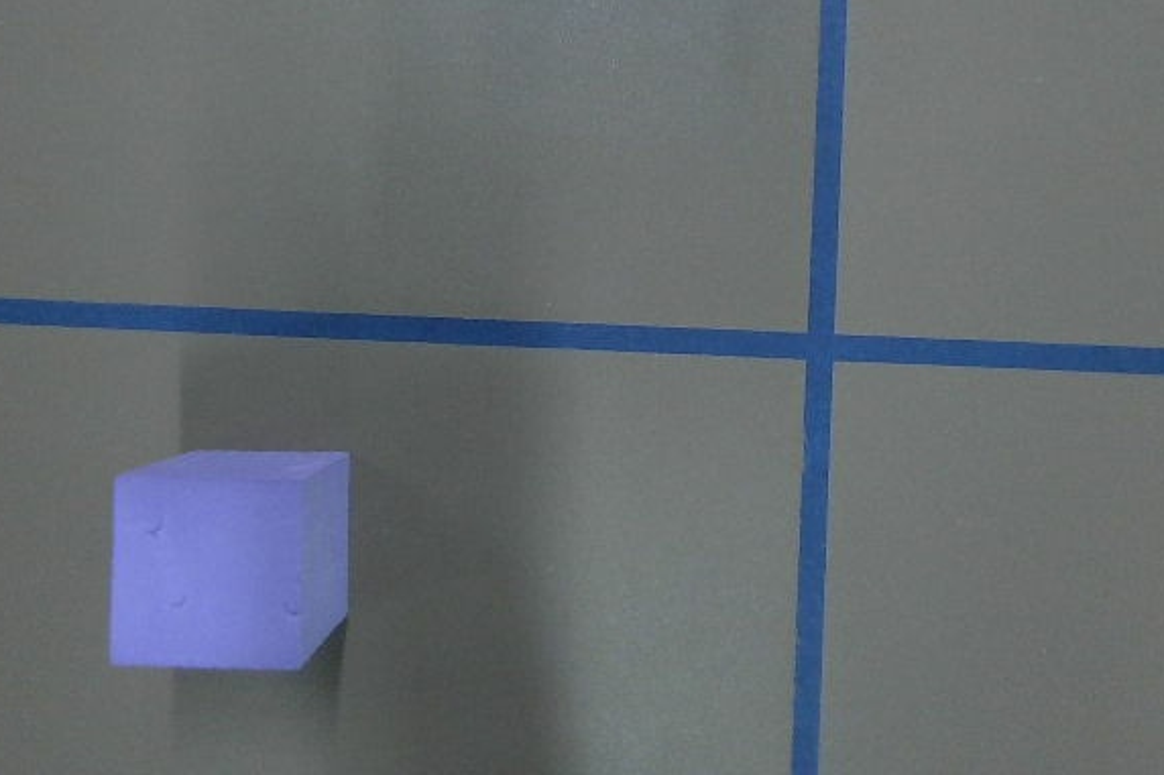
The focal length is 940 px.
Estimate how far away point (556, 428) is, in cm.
35.5
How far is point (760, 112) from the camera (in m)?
0.357
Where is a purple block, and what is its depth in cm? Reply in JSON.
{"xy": [230, 556], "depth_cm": 29.5}
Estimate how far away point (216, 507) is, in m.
0.295
